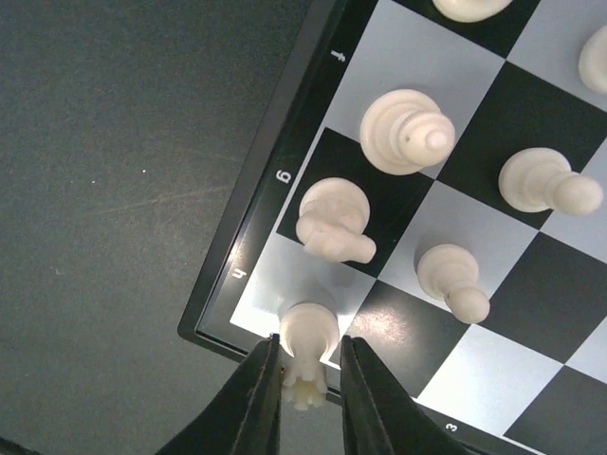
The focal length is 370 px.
- If you measured from the camera, would the knight at (333, 220) or pixel (434, 215) be closer? Not visible? Then just say not visible.
- The knight at (333, 220).
- Kindly provide the distance between pixel (422, 87) and pixel (91, 91). Measure in centimetres.
- 9.5cm.
